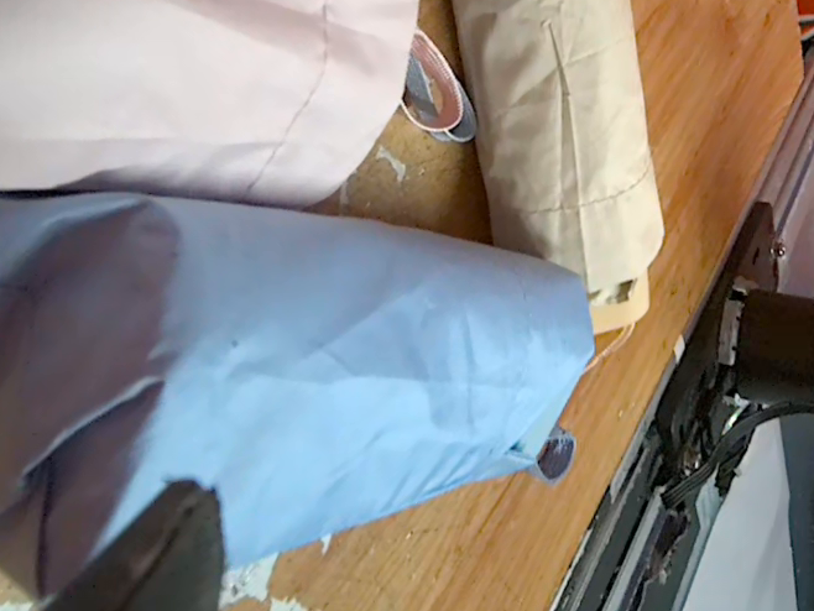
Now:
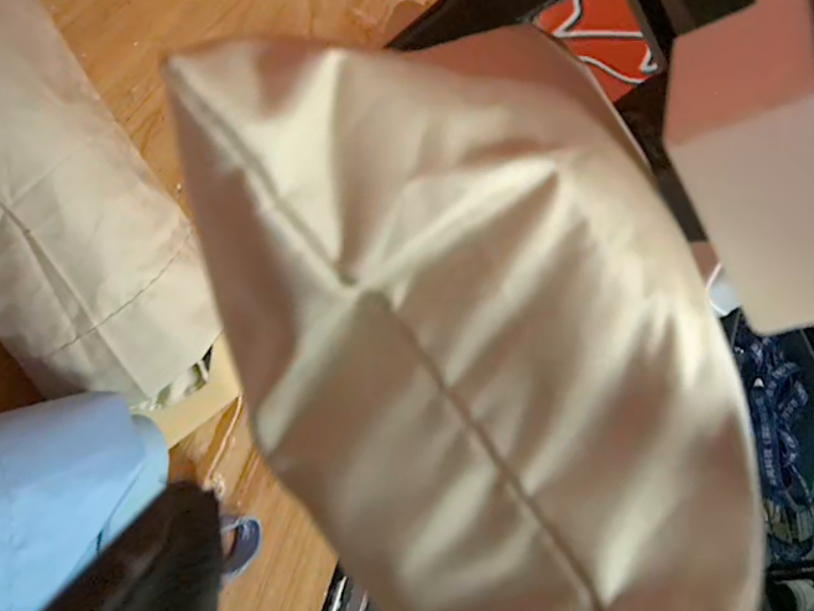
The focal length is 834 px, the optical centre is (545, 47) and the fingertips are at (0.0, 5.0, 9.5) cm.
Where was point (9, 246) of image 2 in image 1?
[545, 100]
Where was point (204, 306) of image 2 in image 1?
[651, 231]
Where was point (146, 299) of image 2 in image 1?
[623, 201]
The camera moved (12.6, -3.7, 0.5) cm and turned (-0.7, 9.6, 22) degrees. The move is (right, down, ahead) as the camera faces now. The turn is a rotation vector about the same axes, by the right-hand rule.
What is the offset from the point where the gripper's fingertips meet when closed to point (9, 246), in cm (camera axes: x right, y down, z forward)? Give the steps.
Match in image 1: (545, 100)
Lens distortion: small
Without the rotation = (545, 100) rotated by (0.7, -9.6, -22) degrees = (426, 113)
Parallax in x = 426 - 9 = 417 px
Pixels from centre = 426 - 545 = -119 px
Depth = (focal length * move right - pixels from centre * move ahead) / parallax = (834 * 12.6 - (-119) * 0.5) / 417 = (10508.4 - (-59.5)) / 417 = 10567.9 / 417 = 25.3 cm
Right of the camera ~ -16.3 cm
Down from the camera ~ 5.7 cm
Offset = (right, down, depth) - fingertips = (-16.3, 5.7, 25.3) - (0.0, 5.0, 9.5) = (-16.3, 0.7, 15.8) cm
Would closing now pinch that exact spot? no
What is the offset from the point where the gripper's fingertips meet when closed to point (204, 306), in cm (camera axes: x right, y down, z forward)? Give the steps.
Match in image 1: (651, 231)
Lens distortion: small
Without the rotation = (651, 231) rotated by (0.7, -9.6, -22) degrees = (572, 192)
Parallax in x = 572 - 204 = 368 px
Pixels from centre = 572 - 545 = 27 px
Depth = (focal length * move right - pixels from centre * move ahead) / parallax = (834 * 12.6 - 27 * 0.5) / 368 = (10508.4 - 13.5) / 368 = 10494.9 / 368 = 28.5 cm
Right of the camera ~ -11.7 cm
Down from the camera ~ 8.3 cm
Offset = (right, down, depth) - fingertips = (-11.7, 8.3, 28.5) - (0.0, 5.0, 9.5) = (-11.7, 3.3, 19.0) cm
Would closing now pinch that exact spot? no
